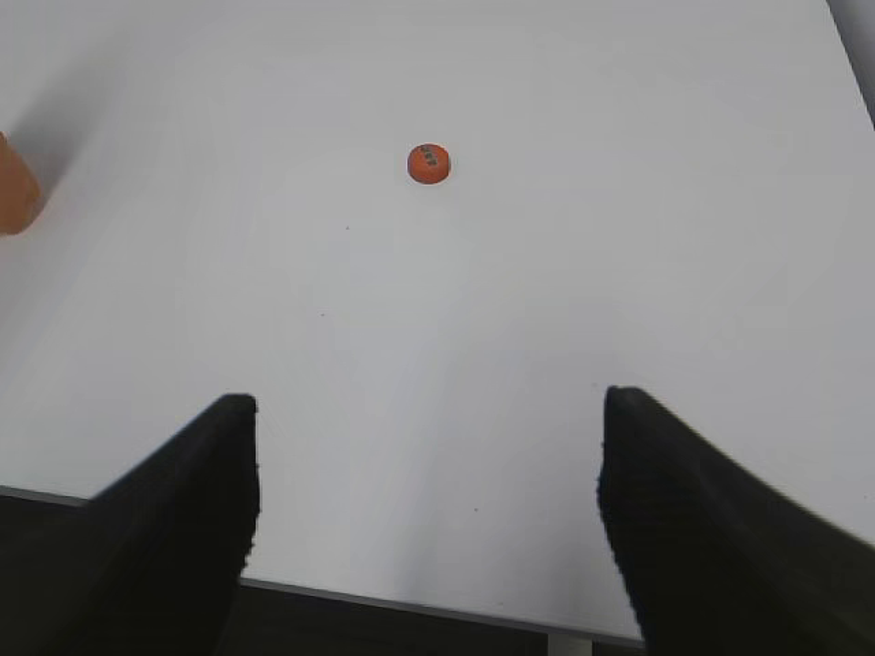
Prompt: left or right of the gripper, the bottle seen at 15,183?
Response: left

Prompt: What depth would a depth sensor at the camera report for the bottle seen at 15,183?
Response: roughly 42.7 cm

